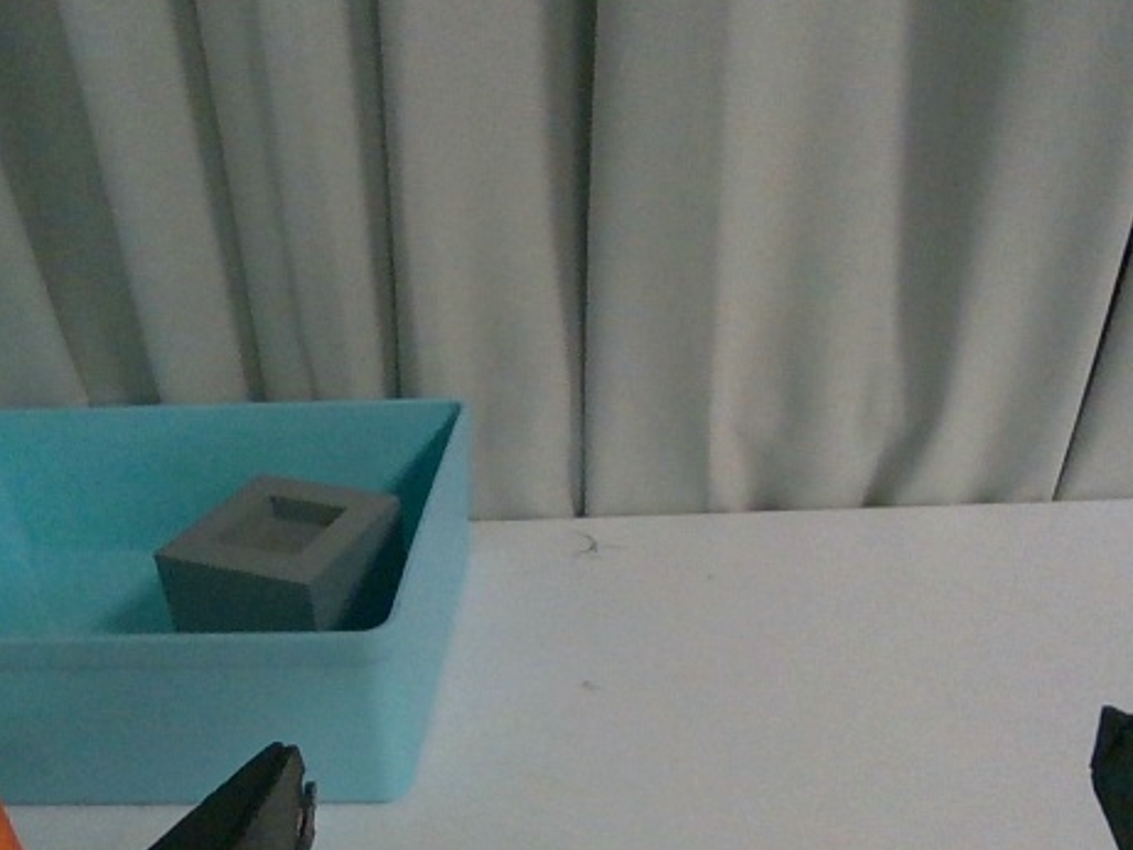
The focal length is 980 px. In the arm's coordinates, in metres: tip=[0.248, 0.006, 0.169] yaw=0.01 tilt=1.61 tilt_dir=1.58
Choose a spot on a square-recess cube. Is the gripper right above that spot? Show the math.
Square-recess cube: pixel (281, 551)
Going straight down, the gripper lands: below the picture
Error right in the picture ≈ -0.166 m
Error up in the picture ≈ 0.358 m
Picture right, in the arm's axes = (cos(yaw), sin(yaw)) = (cos(0.01), sin(0.01)) = (1.000, 0.010)
Picture up, in the arm's axes = (-sin(yaw), cos(yaw)) = (-0.010, 1.000)
Move = error right × picture right + error up × picture up = -0.166 × (1.000, 0.010) + 0.358 × (-0.010, 1.000) = (-0.170, 0.356) m
Target = tip + move = (0.248, 0.006) + (-0.170, 0.356) = (0.078, 0.362) m
Length of the move = √((-0.170)² + 0.356²) = 0.395 m
Lined up (within 0.02 m)? 0.395 ≥ 0.02, so no
